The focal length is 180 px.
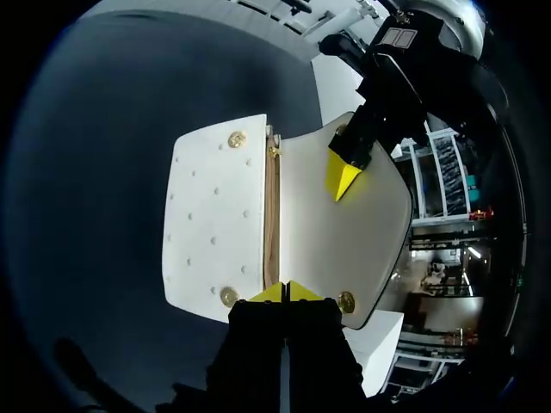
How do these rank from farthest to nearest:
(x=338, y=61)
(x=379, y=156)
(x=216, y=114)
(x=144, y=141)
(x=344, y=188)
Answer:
(x=338, y=61) > (x=216, y=114) > (x=144, y=141) > (x=344, y=188) > (x=379, y=156)

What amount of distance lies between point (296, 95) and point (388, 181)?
0.42 m

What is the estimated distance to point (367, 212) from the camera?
0.435 ft

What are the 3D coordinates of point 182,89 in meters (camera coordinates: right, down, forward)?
(-0.181, -0.221, 0.233)

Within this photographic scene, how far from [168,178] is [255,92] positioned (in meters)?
0.26

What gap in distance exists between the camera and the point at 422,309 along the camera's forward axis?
7.811 feet

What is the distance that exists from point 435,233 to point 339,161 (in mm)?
2627

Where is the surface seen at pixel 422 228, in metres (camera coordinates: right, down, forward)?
(1.947, 0.213, 2.032)

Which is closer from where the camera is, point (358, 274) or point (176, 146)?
point (358, 274)

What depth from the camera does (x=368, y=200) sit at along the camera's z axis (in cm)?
13.2

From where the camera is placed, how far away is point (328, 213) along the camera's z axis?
0.523ft

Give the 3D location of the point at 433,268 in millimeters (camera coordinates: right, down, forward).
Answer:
(2786, 1023, 2445)

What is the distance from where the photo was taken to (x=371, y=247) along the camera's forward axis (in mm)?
127

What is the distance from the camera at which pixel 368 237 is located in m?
0.13

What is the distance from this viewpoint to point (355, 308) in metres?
0.12

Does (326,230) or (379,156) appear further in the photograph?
(326,230)

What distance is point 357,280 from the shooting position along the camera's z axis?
13.0cm

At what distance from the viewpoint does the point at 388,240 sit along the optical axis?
0.383 ft

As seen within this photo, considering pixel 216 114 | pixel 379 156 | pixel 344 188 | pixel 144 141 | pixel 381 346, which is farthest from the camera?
pixel 381 346

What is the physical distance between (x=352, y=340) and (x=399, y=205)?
0.45 m

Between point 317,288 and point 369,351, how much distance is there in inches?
13.93

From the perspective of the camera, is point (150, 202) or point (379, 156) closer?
point (379, 156)

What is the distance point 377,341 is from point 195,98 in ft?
2.26
